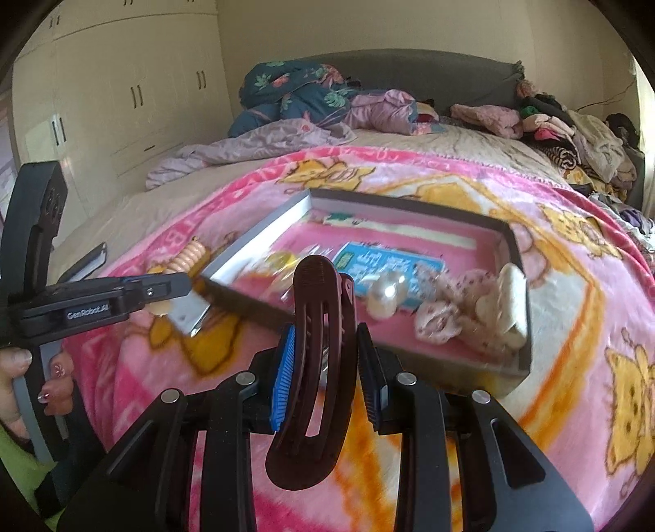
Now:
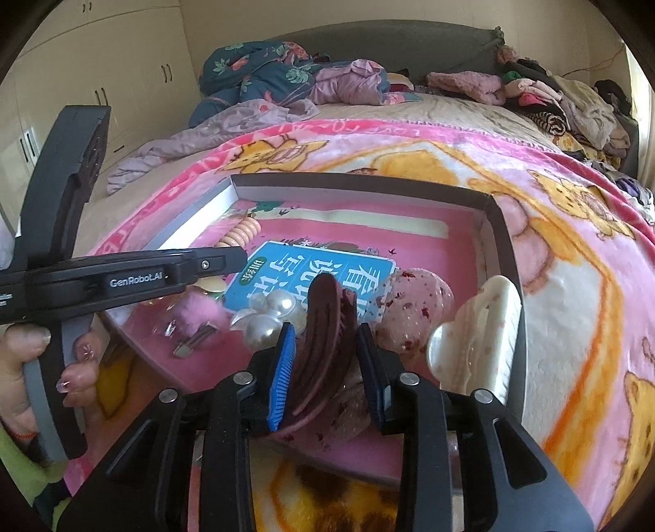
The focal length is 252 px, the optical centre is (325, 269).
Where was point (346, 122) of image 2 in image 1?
[386, 151]
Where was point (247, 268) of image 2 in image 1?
[339, 258]
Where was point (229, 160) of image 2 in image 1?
[285, 173]
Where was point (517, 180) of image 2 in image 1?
[527, 211]
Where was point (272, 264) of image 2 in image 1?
[359, 257]
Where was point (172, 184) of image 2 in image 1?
[232, 187]
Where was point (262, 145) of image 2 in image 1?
[315, 164]
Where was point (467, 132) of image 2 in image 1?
[488, 168]
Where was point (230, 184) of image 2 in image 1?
[306, 196]
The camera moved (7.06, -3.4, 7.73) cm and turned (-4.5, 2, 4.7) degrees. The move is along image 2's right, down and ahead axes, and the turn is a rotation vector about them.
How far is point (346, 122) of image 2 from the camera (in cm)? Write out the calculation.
Same point in image 1: (386, 151)
Lens distortion: too large to triangulate
Depth ≈ 52.3 cm
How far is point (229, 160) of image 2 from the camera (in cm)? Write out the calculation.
Same point in image 1: (285, 173)
Lens distortion: too large to triangulate
Depth ≈ 47.8 cm
